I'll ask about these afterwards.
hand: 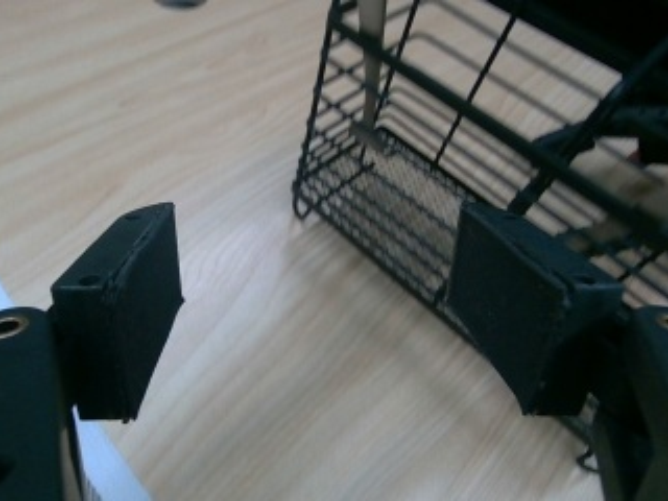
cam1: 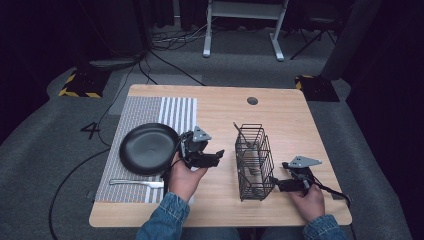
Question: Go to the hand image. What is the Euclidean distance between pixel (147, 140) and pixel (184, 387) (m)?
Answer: around 0.168m

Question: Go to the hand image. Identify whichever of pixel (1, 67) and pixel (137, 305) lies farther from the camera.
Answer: pixel (1, 67)

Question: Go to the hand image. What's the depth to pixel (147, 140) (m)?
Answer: around 0.289m

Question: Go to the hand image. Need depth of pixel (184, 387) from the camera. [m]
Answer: around 0.207m

